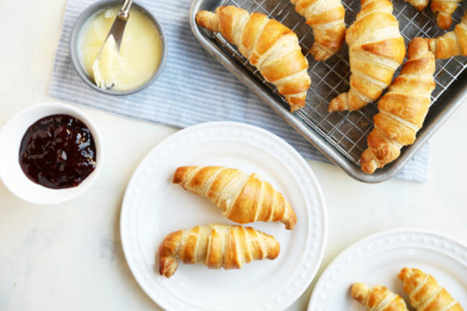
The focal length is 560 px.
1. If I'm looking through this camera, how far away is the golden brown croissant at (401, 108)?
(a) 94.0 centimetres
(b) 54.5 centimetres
b
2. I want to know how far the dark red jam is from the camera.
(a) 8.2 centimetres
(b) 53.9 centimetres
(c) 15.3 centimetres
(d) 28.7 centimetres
b
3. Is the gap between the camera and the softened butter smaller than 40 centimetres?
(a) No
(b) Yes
a
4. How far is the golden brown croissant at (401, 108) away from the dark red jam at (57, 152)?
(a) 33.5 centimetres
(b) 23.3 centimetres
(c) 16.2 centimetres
a
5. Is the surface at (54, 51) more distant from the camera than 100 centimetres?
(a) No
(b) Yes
a
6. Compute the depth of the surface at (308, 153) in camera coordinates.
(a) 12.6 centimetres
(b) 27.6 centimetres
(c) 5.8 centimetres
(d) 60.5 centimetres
d
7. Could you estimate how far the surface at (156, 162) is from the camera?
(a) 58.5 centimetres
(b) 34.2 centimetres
a
